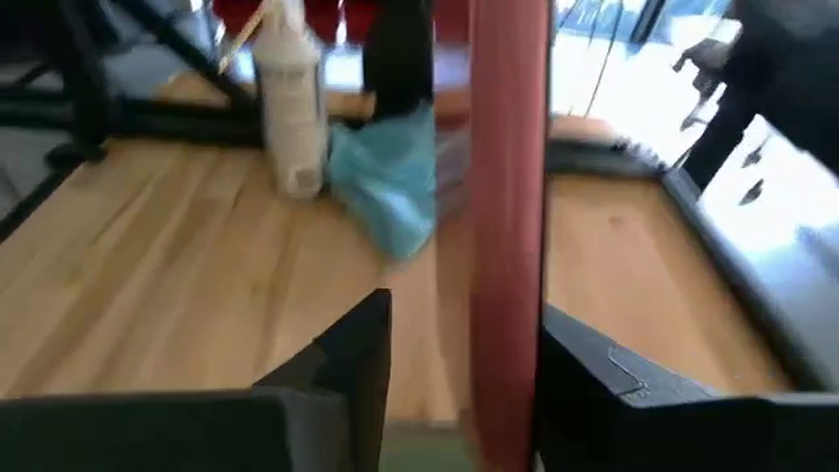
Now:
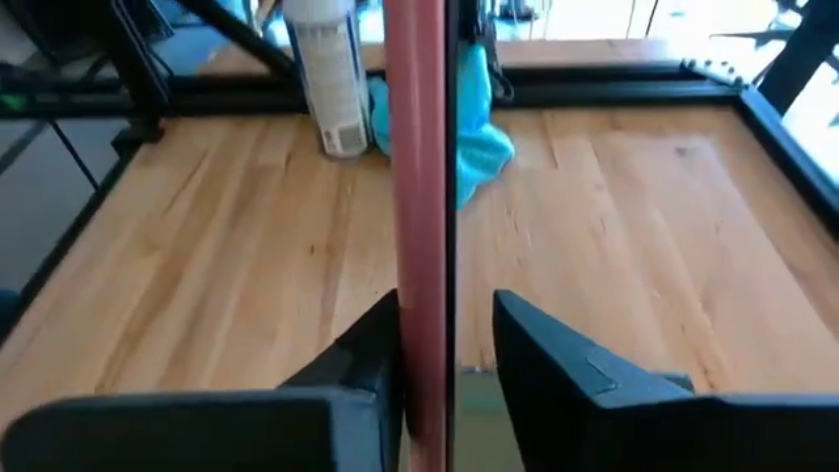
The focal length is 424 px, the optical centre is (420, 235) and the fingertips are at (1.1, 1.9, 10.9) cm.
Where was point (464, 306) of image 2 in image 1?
[403, 357]
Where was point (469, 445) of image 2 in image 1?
out of view
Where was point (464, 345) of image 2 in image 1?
[399, 396]
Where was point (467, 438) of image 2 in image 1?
out of view
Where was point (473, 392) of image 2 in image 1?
[407, 448]
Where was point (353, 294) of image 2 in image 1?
[290, 340]
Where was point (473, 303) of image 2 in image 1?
[412, 355]
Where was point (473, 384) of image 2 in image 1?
[407, 440]
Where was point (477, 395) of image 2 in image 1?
[411, 451]
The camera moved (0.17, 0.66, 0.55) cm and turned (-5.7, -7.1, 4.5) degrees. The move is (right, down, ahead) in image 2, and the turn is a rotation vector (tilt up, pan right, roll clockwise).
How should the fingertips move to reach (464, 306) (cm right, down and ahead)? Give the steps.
Same point in image 1: (403, 357)
Lens distortion: small
Corrected for the turn = (403, 357) rotated by (5.7, 7.1, -4.5) degrees = (463, 312)
Disparity in y = 312 - 306 = 6 px, too small to triangulate
Depth ≈ 35.7 cm
Right of the camera = (x - centre x) × depth / focal length = (464 - 420) × 35.7 / 424 = 3.7 cm
Down from the camera = (y - centre y) × depth / focal length = (306 - 235) × 35.7 / 424 = 6.0 cm
Offset = (right, down, depth) - fingertips = (3.7, 6.0, 35.7) - (1.1, 1.9, 10.9) = (2.6, 4.1, 24.8) cm
Would the fingertips close on that exact spot? no
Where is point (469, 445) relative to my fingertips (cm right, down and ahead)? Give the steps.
Same point in image 1: out of view, so can't triangulate
Depth ≈ 26.0 cm
Right of the camera = (x - centre x) × depth / focal length = (469 - 420) × 26.0 / 424 = 3.0 cm
Down from the camera = (y - centre y) × depth / focal length = (445 - 235) × 26.0 / 424 = 12.9 cm
Offset = (right, down, depth) - fingertips = (3.0, 12.9, 26.0) - (1.1, 1.9, 10.9) = (1.9, 11.0, 15.1) cm
Would the fingertips close on that exact spot? no
